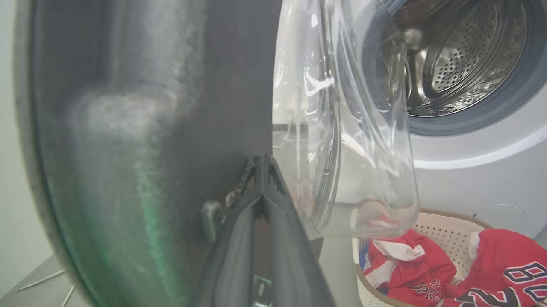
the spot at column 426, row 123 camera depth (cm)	46.7
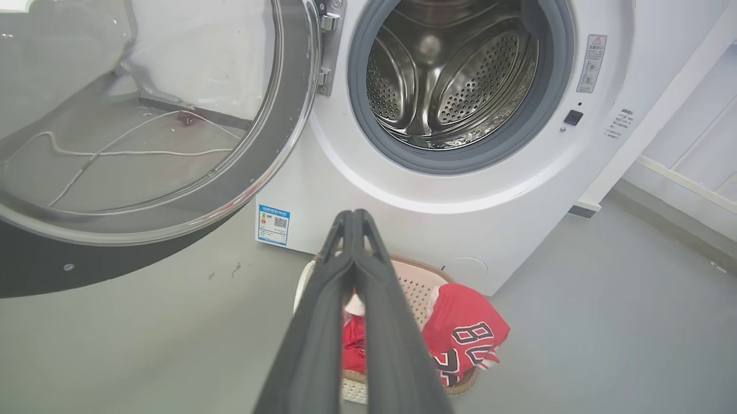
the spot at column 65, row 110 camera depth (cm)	19.7
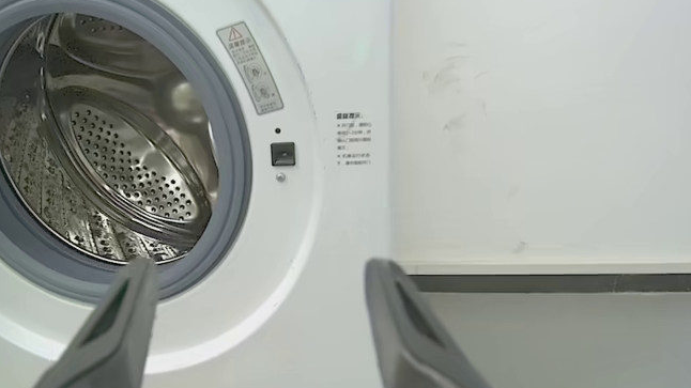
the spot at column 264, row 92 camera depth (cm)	47.3
